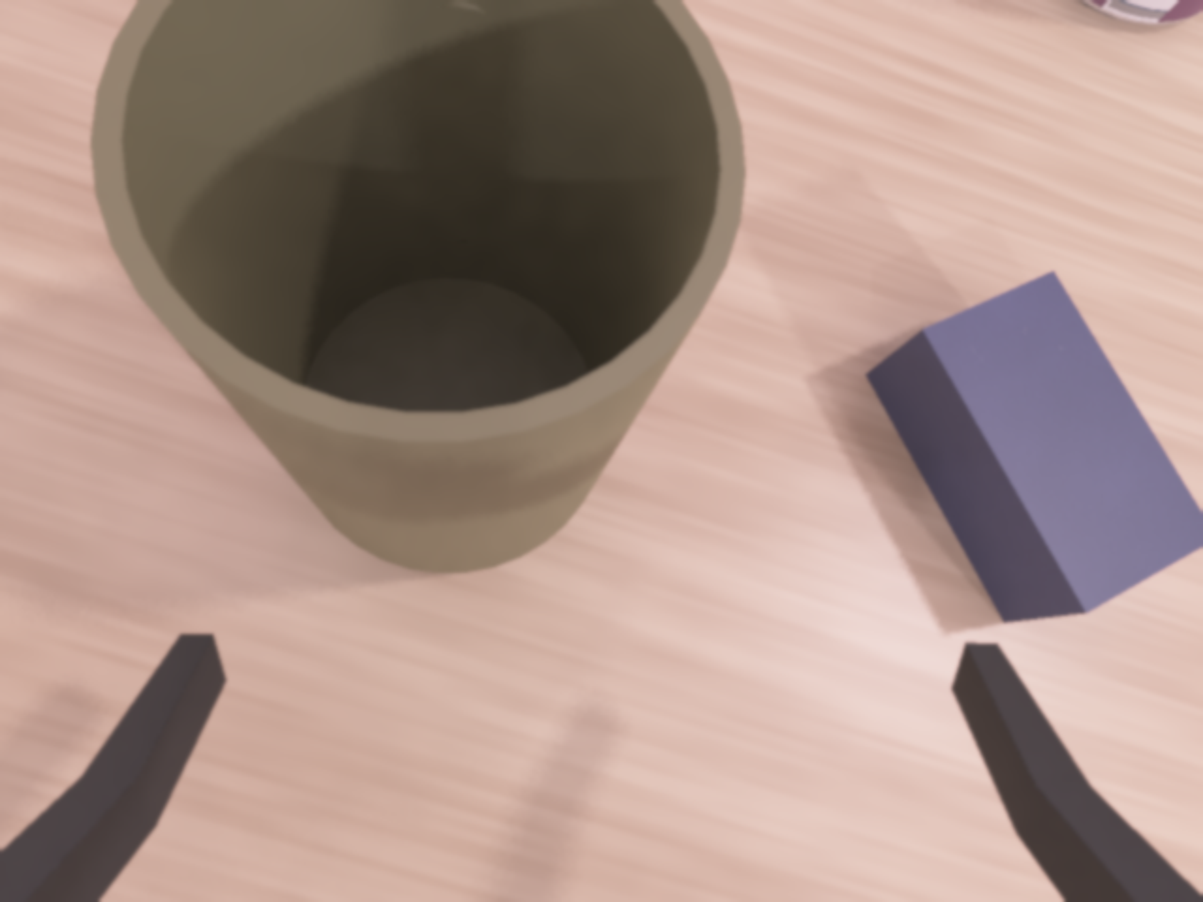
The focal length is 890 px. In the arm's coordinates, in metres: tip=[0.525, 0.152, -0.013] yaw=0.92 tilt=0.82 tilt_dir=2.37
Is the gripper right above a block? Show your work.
Block: at (1036, 453)
Spot straight below the gripper: (549, 670)
Gap right in the picture ≈ 0.098 m
Gap up in the picture ≈ 0.045 m
Picture right, in the arm's axes = (cos(yaw), sin(yaw)) = (cos(0.92), sin(0.92)) = (0.606, 0.796)
Picture up, in the arm's axes = (-sin(yaw), cos(yaw)) = (-0.796, 0.606)
Move = gap right · picture right + gap up · picture up = 0.098 · (0.606, 0.796) + 0.045 · (-0.796, 0.606) = (0.024, 0.105) m
Target = tip + move = (0.525, 0.152) + (0.024, 0.105) = (0.549, 0.257) m
Distance to move = √(0.024² + 0.105²) = 0.108 m
Lined up (within 0.02 m)? 0.108 ≥ 0.02, so no
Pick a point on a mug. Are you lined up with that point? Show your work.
Mug: at (423, 239)
Spot straight below the gripper: (549, 670)
Gap right in the picture ≈ -0.030 m
Gap up in the picture ≈ 0.085 m
Picture right, in the arm's axes = (cos(yaw), sin(yaw)) = (cos(0.92), sin(0.92)) = (0.606, 0.796)
Picture up, in the arm's axes = (-sin(yaw), cos(yaw)) = (-0.796, 0.606)
Move = gap right · picture right + gap up · picture up = -0.030 · (0.606, 0.796) + 0.085 · (-0.796, 0.606) = (-0.086, 0.028) m
Target = tip + move = (0.525, 0.152) + (-0.086, 0.028) = (0.439, 0.180) m
Distance to move = √((-0.086)² + 0.028²) = 0.090 m
Lined up (within 0.02 m)? 0.090 ≥ 0.02, so no
